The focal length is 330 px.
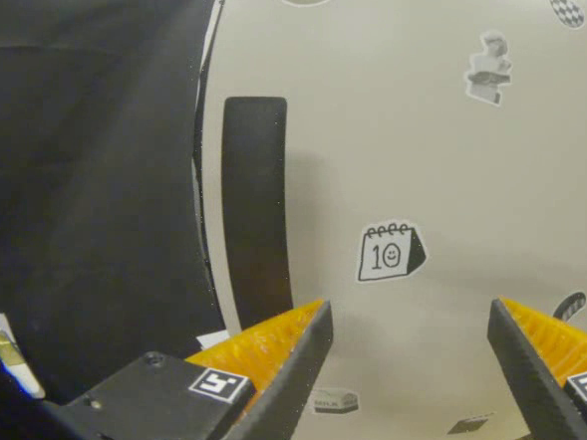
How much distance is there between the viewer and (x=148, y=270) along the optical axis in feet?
3.015

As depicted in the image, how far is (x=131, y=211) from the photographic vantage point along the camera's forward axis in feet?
2.881

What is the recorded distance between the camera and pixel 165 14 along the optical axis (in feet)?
2.859

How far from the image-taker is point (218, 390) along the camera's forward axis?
3.16 inches

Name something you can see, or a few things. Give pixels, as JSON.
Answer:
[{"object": "shoe cabinet door", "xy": [443, 144]}]

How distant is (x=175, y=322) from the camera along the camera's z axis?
95.6cm
